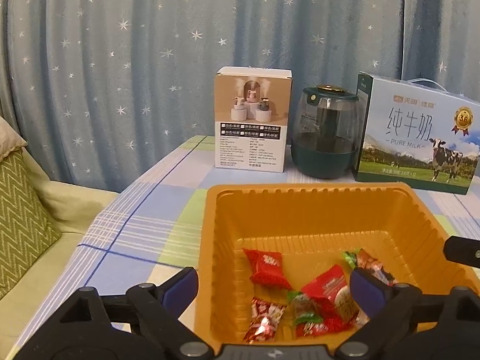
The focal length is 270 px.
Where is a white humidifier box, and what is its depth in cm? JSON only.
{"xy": [264, 112], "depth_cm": 46.6}
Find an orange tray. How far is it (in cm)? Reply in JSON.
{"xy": [309, 223], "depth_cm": 35.3}
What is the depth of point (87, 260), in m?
0.29
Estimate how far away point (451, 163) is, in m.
0.47
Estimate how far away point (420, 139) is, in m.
0.46
